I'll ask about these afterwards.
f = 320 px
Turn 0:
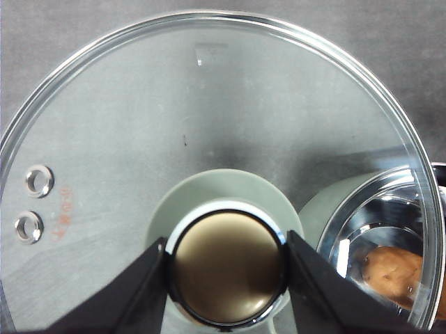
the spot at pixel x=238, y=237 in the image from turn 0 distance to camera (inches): 4
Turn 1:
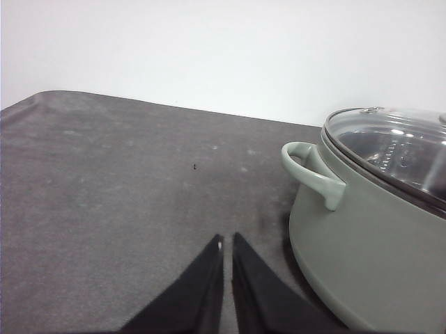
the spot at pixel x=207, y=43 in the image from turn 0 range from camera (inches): 18
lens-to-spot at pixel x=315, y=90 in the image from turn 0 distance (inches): 18
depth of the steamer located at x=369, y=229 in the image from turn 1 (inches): 8
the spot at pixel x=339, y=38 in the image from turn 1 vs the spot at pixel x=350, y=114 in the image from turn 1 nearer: spot at pixel x=350, y=114 in the image from turn 1
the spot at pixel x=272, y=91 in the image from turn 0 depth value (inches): 18
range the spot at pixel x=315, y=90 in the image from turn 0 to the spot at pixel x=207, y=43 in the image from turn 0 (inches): 7
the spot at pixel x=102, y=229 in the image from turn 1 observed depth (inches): 13
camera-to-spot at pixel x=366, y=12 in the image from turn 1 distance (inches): 25
